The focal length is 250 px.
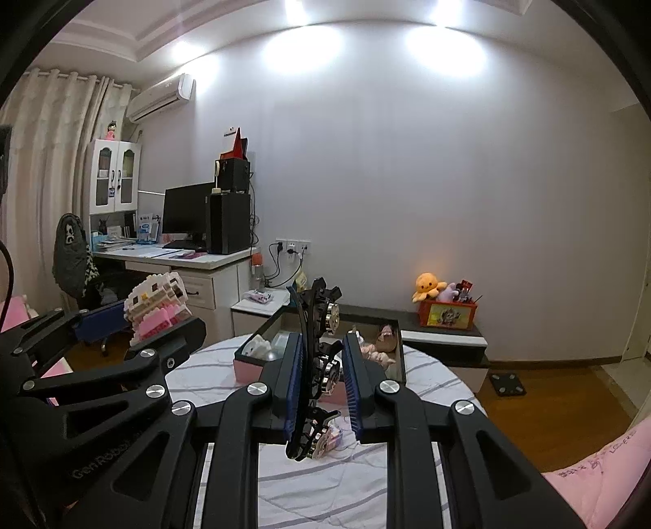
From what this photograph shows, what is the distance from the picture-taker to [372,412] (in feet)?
0.215

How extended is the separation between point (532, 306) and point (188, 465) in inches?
76.14

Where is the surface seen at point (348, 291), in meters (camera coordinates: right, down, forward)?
(0.172, 0.081, 1.562)

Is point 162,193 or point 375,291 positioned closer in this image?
point 375,291

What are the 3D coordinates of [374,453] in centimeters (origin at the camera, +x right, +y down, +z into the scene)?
(6.7, 21.7, 25.3)

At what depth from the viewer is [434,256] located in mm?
1379

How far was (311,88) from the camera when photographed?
1.302m

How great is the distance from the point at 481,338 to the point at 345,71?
5.961 feet

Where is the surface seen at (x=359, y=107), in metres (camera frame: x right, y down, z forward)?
(0.237, -1.056, 1.270)

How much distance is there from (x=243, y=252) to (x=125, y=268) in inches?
35.02

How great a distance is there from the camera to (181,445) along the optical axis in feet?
0.147

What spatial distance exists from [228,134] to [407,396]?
1.623 metres

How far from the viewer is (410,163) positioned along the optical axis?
128.6 cm

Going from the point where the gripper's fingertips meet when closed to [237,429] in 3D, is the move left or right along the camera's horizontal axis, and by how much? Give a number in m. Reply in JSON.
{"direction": "left", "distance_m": 0.022}

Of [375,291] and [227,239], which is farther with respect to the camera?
[375,291]

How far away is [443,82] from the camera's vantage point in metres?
1.086

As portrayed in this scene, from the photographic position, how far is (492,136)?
109.9 centimetres

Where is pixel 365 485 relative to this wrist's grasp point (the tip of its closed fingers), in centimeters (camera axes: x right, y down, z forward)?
(4.9, 19.2, 7.7)

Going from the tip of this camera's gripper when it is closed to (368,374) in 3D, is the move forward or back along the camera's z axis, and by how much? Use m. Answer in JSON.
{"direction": "back", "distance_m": 0.047}

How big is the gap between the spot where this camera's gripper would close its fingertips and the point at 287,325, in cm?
46.1

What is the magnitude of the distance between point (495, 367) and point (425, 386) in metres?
1.547

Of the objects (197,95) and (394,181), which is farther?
(197,95)

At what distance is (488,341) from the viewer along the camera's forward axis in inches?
55.28

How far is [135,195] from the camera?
1.829 m

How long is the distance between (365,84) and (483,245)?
1246mm
